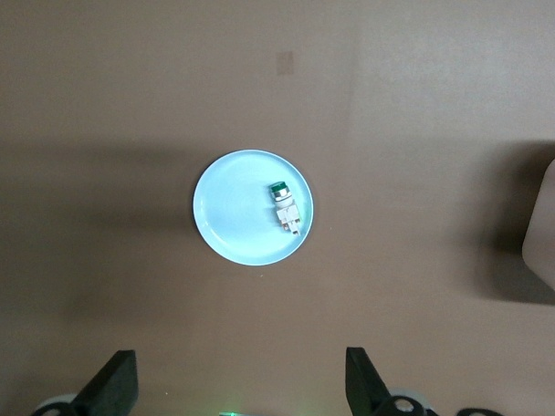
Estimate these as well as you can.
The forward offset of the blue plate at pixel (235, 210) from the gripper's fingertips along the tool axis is 39.7cm.
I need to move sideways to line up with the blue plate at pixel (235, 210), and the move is 3.7cm left.
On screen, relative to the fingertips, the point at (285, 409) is lower.
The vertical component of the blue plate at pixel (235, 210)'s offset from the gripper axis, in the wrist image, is 4.7cm up.
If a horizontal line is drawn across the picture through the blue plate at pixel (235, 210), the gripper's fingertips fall below it.
